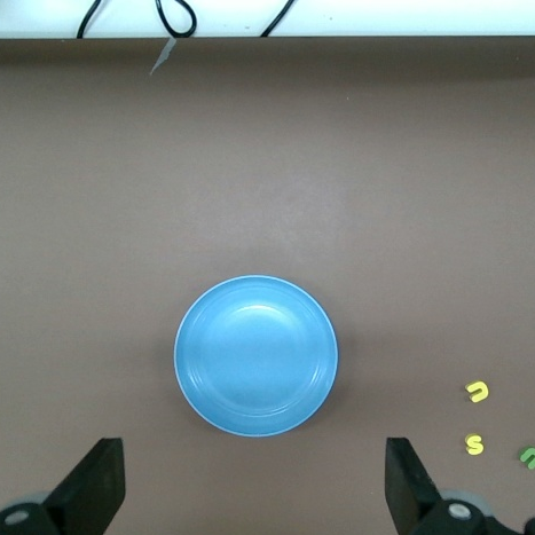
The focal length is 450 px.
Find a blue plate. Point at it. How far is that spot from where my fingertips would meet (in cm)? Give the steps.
Where the fingertips would meet: at (256, 447), depth ≈ 16.4 cm
Blue plate: at (256, 343), depth ≈ 55.8 cm
Ahead = object depth - fingertip depth = 55.8 - 16.4 = 39.4 cm
Right of the fingertips ≈ -2.5 cm
Down from the fingertips ≈ 1.7 cm
Total distance = √(ahead² + right² + down²) = √(39.4² + (-2.5)² + 1.7²) = 39.5 cm
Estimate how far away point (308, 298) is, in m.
0.538
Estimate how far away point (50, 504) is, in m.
0.114
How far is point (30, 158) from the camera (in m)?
0.555
